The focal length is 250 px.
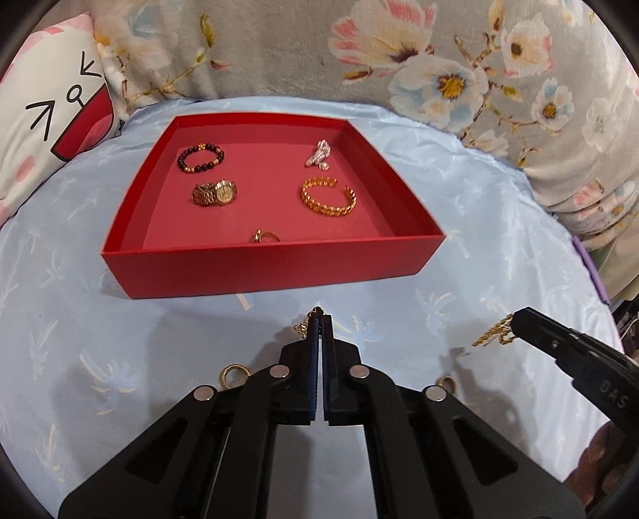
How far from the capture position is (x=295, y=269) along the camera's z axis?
0.510 feet

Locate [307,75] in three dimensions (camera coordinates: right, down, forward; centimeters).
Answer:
(-2.2, -34.1, 36.4)

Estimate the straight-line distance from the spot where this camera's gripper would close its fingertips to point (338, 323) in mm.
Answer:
38

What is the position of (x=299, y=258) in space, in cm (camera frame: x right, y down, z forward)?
(-1.2, -0.1, 14.8)

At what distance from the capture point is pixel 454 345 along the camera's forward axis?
0.560ft

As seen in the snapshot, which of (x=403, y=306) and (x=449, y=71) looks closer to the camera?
(x=403, y=306)

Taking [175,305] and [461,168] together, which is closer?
[175,305]

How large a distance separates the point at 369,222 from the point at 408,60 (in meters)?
0.363

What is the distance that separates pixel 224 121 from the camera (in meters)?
0.267

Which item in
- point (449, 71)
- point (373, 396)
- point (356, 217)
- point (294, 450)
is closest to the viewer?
point (373, 396)

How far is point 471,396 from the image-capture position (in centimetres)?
14.1

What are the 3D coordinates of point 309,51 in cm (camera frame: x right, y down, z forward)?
(-1.8, -36.6, 31.8)

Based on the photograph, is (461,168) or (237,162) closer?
(237,162)

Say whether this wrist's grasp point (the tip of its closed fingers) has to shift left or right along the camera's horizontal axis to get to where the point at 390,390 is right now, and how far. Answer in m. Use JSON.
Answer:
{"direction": "right", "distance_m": 0.022}

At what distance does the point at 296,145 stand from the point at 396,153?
170 mm

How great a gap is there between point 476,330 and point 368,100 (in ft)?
1.477

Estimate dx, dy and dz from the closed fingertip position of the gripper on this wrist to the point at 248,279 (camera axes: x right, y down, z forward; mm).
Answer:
(-45, -22, 21)

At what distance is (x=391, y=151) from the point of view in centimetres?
36.9

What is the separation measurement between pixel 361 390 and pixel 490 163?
0.642m

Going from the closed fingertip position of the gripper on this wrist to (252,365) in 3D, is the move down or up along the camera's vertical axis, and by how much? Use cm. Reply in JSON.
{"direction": "down", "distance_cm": 2.8}

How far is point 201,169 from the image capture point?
0.242 meters

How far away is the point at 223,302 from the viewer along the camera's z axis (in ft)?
0.509

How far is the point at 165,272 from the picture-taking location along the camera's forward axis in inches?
4.92

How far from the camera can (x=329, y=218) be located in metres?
0.233

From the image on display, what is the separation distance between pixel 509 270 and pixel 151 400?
0.389 m

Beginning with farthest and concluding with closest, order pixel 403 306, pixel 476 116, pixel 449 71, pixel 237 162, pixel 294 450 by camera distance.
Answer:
pixel 476 116 → pixel 449 71 → pixel 237 162 → pixel 403 306 → pixel 294 450

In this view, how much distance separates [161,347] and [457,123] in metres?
0.642
